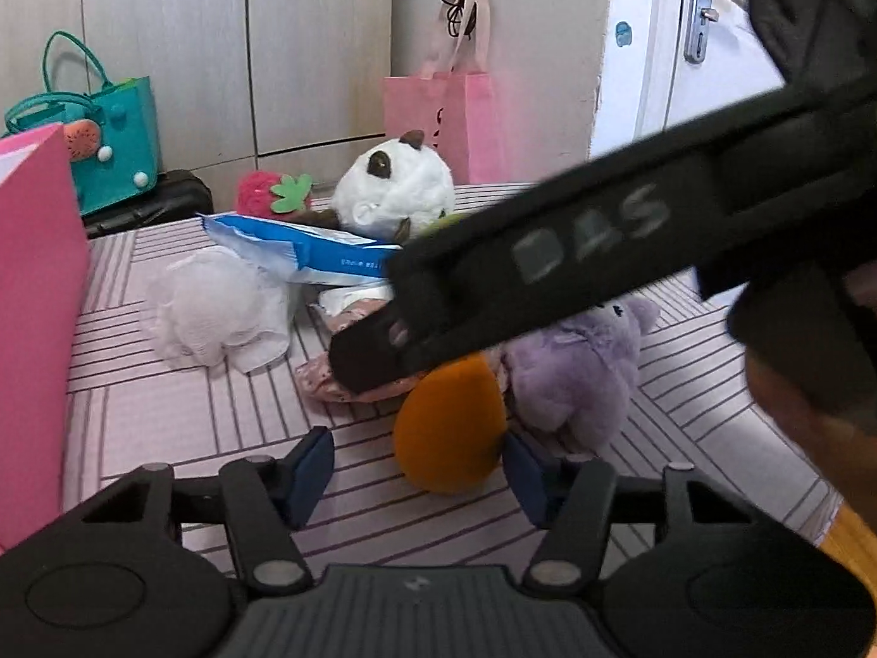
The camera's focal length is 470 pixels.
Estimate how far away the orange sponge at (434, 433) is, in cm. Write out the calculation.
Actual size ≈ 3.6 cm
Opposite edges: (394, 447), (505, 410)
Size in the image = √((505 − 394)² + (447 − 410)²) = 117 px
Distance = focal length × actual size ÷ size in the image = 470 × 3.6 ÷ 117 = 14.5 cm
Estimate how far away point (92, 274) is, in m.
0.29
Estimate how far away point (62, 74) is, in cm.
64.6
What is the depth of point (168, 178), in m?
0.81
